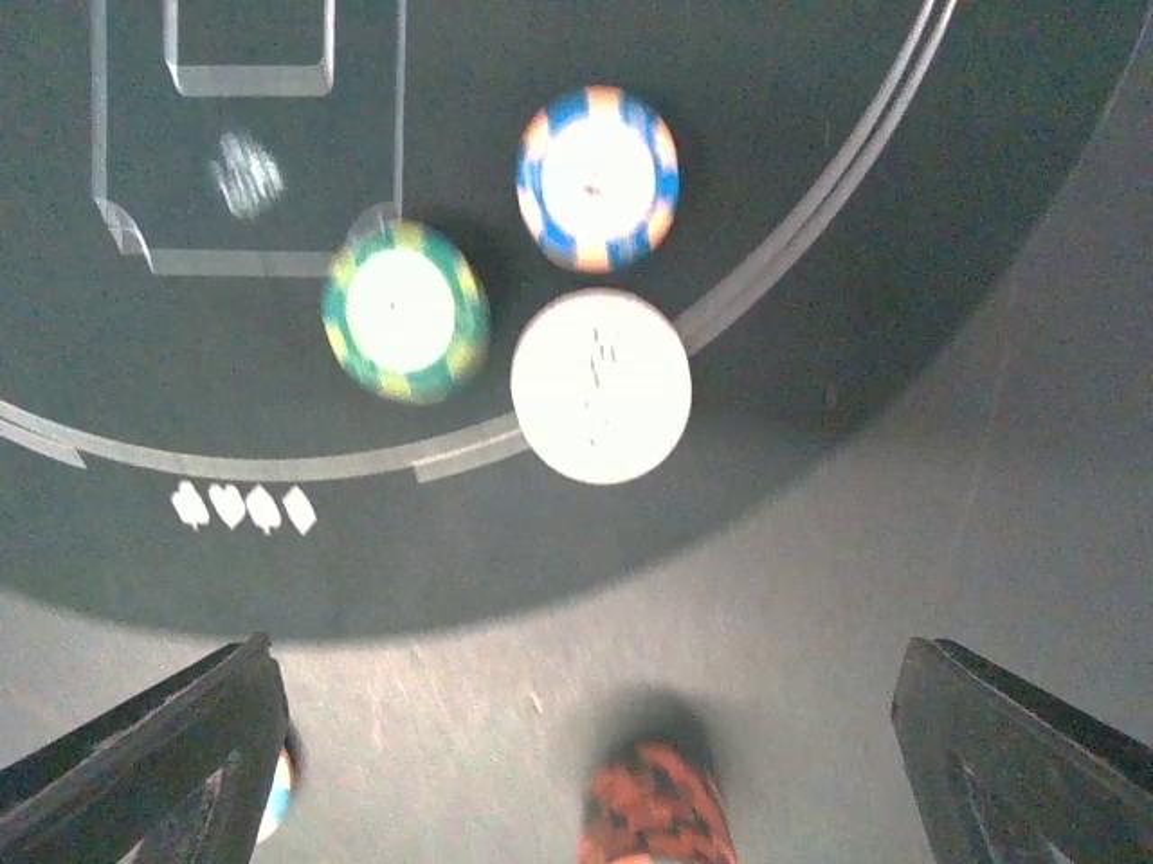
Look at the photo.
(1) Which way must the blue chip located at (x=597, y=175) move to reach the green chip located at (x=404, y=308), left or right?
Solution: left
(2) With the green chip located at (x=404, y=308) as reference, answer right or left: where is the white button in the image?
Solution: right
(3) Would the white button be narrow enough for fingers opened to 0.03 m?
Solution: Nope
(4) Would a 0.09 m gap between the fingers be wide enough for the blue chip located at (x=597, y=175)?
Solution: Yep
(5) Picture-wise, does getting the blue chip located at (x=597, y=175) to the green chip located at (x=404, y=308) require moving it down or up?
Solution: down
